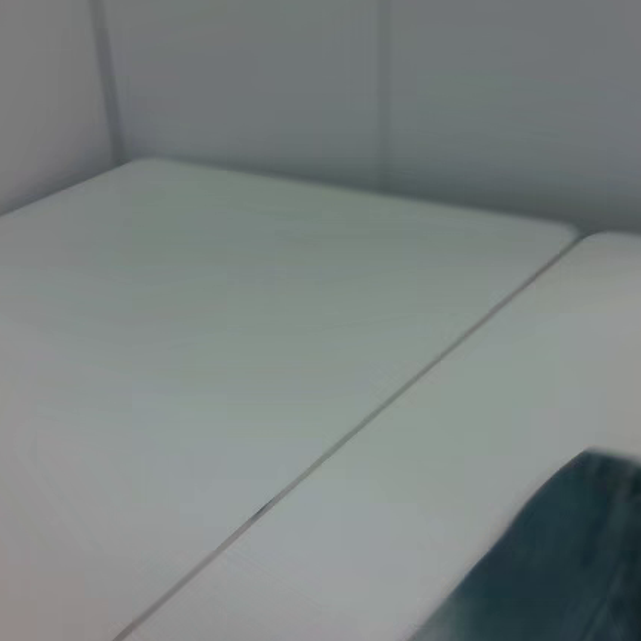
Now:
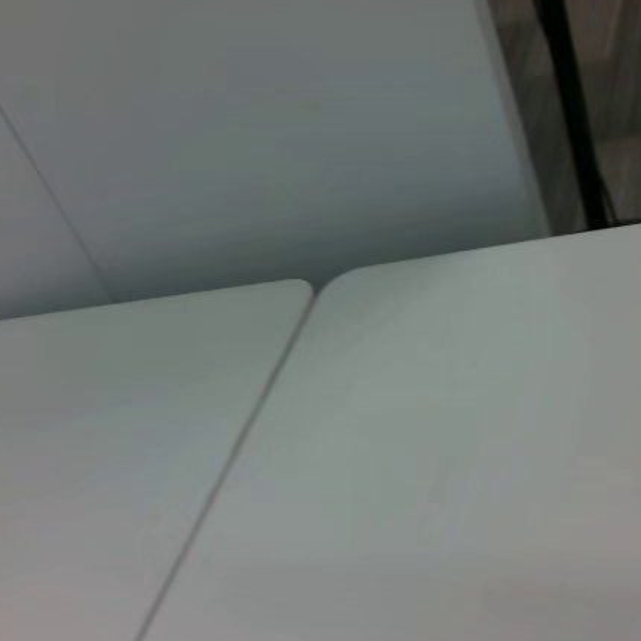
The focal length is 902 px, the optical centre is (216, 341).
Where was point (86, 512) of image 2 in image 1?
[355, 308]
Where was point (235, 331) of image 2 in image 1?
[499, 239]
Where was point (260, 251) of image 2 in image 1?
[532, 195]
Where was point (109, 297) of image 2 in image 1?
[380, 190]
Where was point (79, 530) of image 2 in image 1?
[347, 316]
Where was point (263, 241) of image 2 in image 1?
[540, 187]
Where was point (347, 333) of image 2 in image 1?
[602, 266]
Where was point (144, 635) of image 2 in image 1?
[399, 384]
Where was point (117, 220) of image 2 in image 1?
[425, 128]
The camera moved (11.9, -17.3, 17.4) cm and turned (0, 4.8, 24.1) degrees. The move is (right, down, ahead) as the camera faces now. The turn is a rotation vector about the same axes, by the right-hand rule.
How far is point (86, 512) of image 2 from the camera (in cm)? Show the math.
Match in image 1: (355, 308)
Lens distortion: small
With the camera's turn undone = (355, 308) rotated by (0, -4.8, -24.1) degrees = (255, 270)
Disparity in y = 270 - 512 = -242 px
Pixels from centre = 270 - 341 = -71 px
Depth = (focal length × move down - pixels from centre × move ahead) / disparity = (902 × (-17.3) - (-71) × 17.4) / (-242) = (-15604.6 - (-1235.4)) / (-242) = -14369.2 / (-242) = 59.4 cm
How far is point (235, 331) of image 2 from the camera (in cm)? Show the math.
Match in image 1: (499, 239)
Lens distortion: small
With the camera's turn undone = (499, 239) rotated by (0, -4.8, -24.1) degrees = (356, 152)
Disparity in y = 152 - 331 = -179 px
Pixels from centre = 152 - 341 = -189 px
Depth = (focal length × move down - pixels from centre × move ahead) / disparity = (902 × (-17.3) - (-189) × 17.4) / (-179) = (-15604.6 - (-3288.6)) / (-179) = -12316 / (-179) = 68.8 cm
